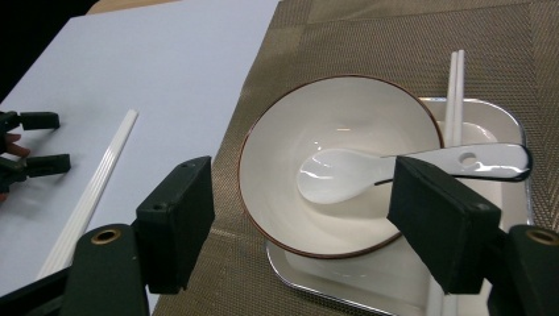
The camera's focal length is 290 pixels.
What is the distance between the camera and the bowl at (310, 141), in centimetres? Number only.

21.2

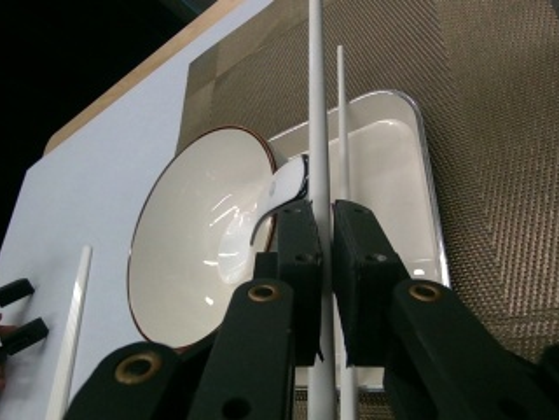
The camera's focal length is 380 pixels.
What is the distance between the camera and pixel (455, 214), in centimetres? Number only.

17.8

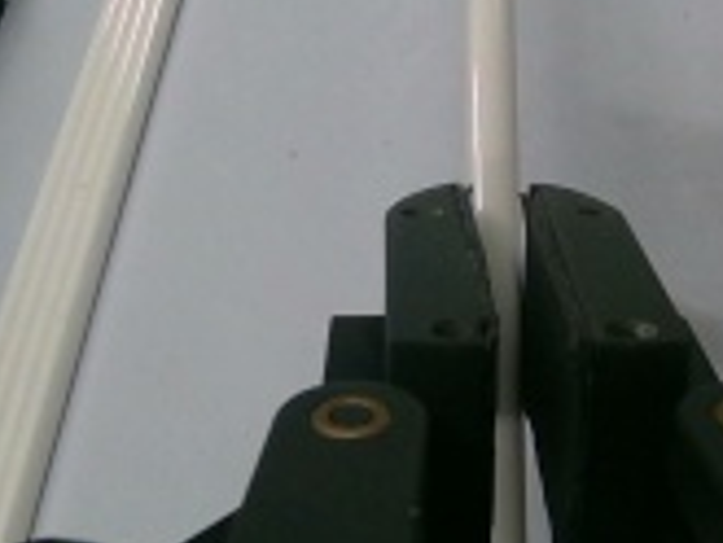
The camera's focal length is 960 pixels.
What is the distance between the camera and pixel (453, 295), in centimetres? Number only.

8.2

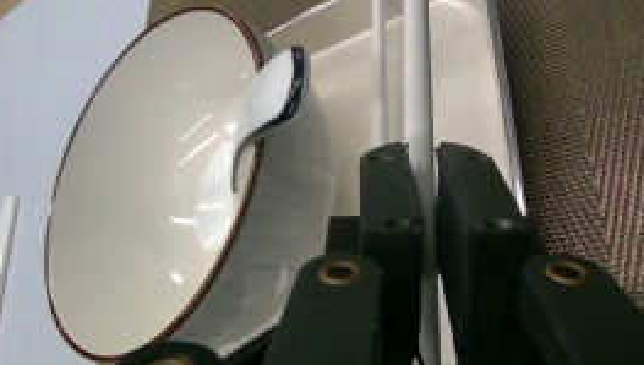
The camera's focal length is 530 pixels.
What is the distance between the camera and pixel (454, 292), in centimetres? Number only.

8.2

